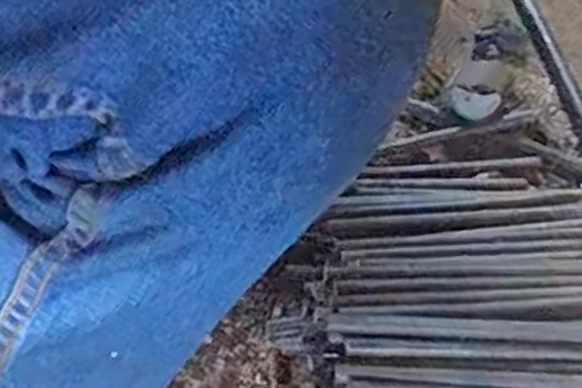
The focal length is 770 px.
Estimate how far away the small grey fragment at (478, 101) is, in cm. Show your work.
Edges: (449, 95), (501, 103)
Real size ≈ 4.8 cm
Size in pixels = √((501 - 449)² + (103 - 95)²) = 53 px
Depth = focal length × real size / size in pixels = 770 × 4.8 / 53 = 69.7 cm
